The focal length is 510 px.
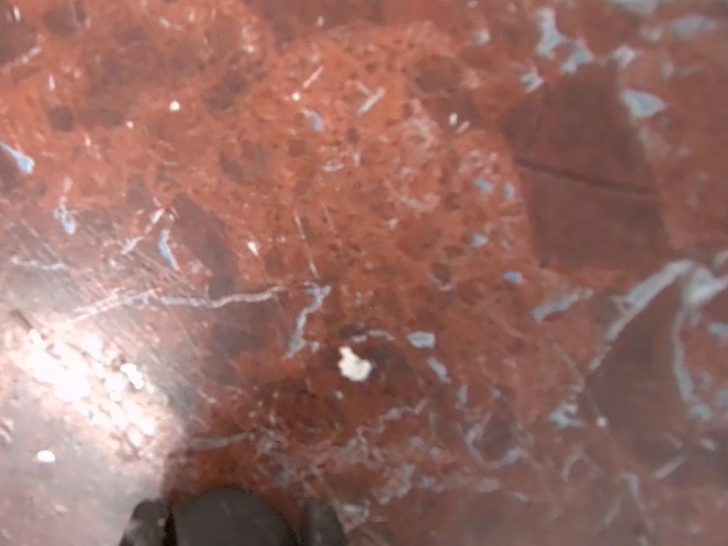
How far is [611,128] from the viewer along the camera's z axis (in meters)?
0.095

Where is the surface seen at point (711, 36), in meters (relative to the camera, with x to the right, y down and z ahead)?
(0.052, -0.035, 0.094)

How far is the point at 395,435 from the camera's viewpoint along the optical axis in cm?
10.1

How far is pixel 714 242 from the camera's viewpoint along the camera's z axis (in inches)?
3.96

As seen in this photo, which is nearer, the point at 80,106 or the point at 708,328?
the point at 80,106

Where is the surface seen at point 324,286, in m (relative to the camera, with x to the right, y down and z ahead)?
(-0.008, 0.002, 0.094)

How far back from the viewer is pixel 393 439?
3.99 inches

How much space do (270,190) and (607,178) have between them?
55 millimetres

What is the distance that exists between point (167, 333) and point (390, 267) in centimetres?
4.3

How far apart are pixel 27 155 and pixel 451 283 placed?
3.19 inches

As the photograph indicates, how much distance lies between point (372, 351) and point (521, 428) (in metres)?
0.029

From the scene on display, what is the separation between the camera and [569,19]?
0.090 metres

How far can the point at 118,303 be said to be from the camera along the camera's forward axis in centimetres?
9.0

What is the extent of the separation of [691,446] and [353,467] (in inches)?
2.26

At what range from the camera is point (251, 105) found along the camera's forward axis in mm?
86

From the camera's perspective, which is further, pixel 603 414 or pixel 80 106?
pixel 603 414

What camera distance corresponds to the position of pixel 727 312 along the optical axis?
0.338ft

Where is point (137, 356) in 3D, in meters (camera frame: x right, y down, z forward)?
(-0.044, 0.015, 0.093)

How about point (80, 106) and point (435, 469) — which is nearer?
point (80, 106)

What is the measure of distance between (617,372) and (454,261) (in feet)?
0.108

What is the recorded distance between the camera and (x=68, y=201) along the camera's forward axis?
8.5 centimetres
